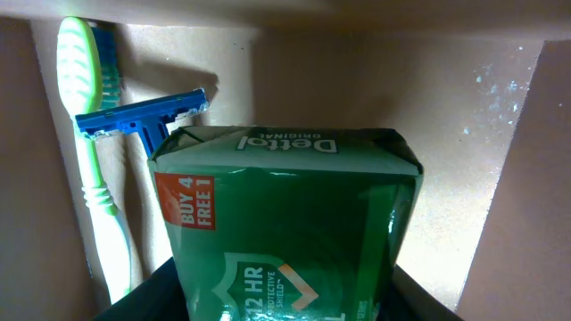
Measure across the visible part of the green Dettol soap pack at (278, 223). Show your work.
Physical size: about 4.9 cm
Opposite edges: (165, 223), (407, 223)
Apparent size = 407 - 165 = 242 px
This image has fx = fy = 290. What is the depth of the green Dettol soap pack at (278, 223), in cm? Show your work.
Depth = focal length * physical size / apparent size = 290 * 4.9 / 242 = 5.9 cm
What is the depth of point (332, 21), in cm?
10.0
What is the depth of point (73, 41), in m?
0.091
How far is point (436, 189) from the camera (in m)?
0.123
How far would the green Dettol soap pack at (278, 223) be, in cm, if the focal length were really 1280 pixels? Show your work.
Depth = focal length * physical size / apparent size = 1280 * 4.9 / 242 = 25.9 cm
